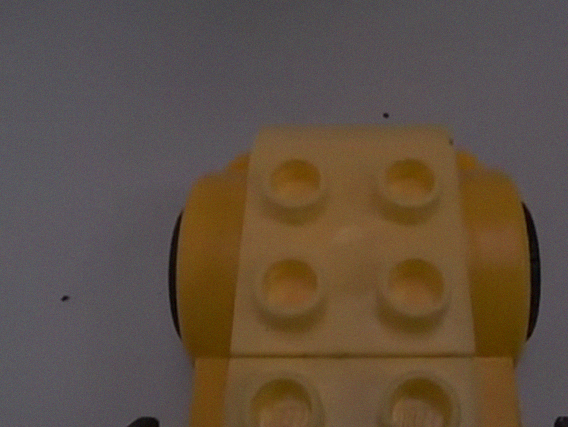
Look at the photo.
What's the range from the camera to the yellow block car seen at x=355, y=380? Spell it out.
three inches
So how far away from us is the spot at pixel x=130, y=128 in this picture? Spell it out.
six inches
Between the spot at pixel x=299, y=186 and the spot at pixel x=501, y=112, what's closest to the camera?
the spot at pixel x=299, y=186
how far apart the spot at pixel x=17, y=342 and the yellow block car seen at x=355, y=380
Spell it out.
three inches
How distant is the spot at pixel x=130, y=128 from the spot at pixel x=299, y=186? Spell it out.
three inches
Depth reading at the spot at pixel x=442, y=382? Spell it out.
three inches
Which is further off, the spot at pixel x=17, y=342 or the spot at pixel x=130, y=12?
the spot at pixel x=130, y=12
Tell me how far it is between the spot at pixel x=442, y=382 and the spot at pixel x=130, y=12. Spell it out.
six inches
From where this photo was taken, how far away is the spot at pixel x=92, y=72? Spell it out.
six inches
